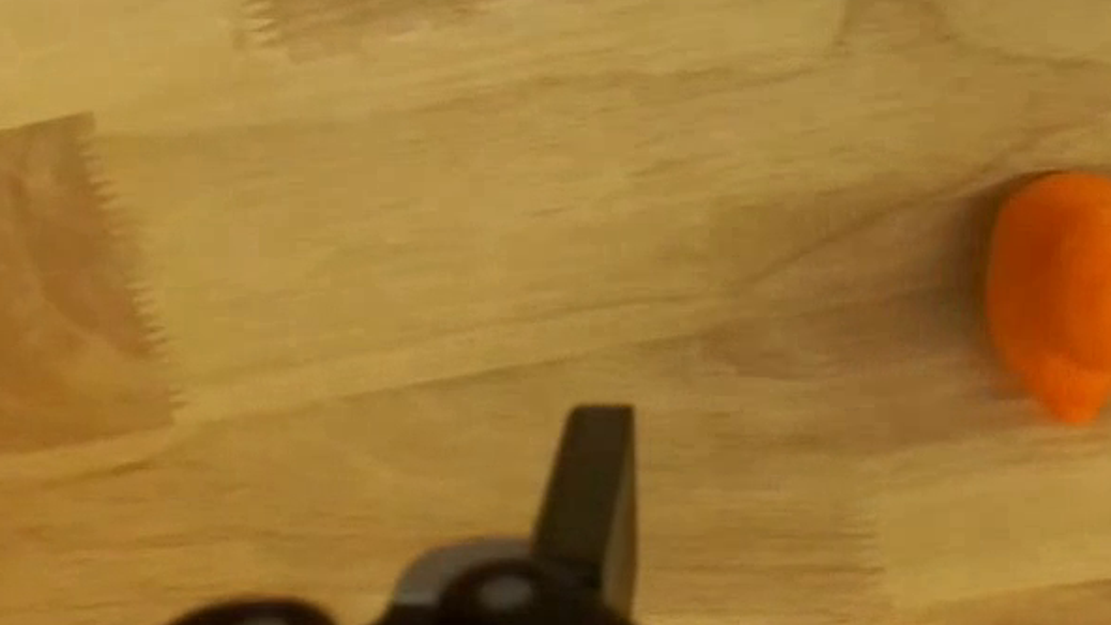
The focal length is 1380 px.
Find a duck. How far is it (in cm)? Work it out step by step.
Position in the image: (1080, 286)
Opposite edges: (1074, 171), (1074, 425)
Apparent size = 425 - 171 = 254 px
Physical size ~ 5.1 cm
Depth = focal length * physical size / apparent size = 1380 * 5.1 / 254 = 27.7 cm
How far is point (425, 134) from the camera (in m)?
0.301
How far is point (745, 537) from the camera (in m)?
0.322
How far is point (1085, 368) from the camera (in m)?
0.262
